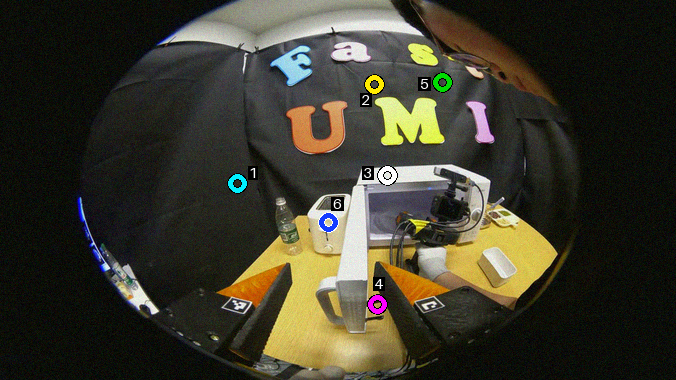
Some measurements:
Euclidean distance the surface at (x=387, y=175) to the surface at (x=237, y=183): 701 millimetres
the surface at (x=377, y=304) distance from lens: 295 millimetres
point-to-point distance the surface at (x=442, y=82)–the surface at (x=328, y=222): 1071 millimetres
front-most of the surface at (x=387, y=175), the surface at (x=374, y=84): the surface at (x=387, y=175)
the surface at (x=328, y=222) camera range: 481 millimetres
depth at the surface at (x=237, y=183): 749 millimetres
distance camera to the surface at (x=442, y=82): 643 millimetres
